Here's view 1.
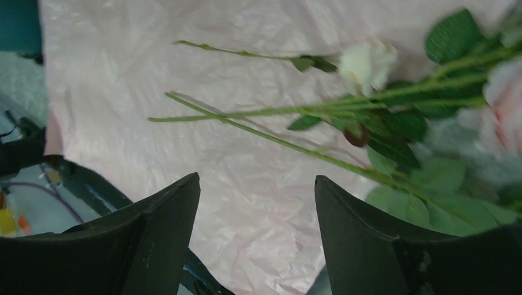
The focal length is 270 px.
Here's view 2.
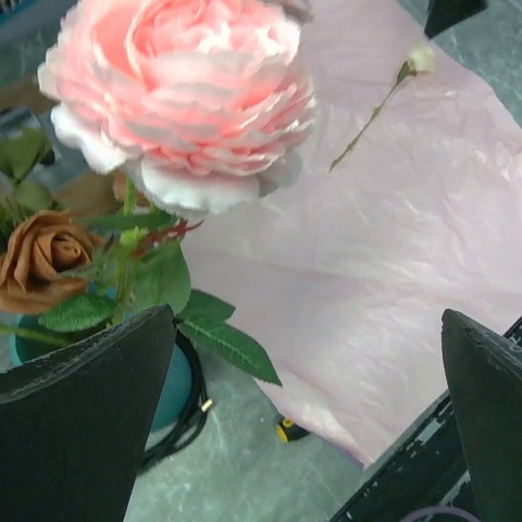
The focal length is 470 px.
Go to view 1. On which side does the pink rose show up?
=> right
